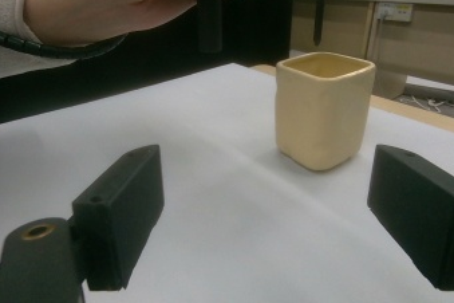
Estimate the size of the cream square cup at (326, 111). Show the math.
Real span ~ 13.9 cm
Edges: (326, 52), (326, 169)
Span in the image = 169 - 52 = 117 px
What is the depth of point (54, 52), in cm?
27.6
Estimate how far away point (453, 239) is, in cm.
7.0
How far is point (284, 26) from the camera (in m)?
1.302
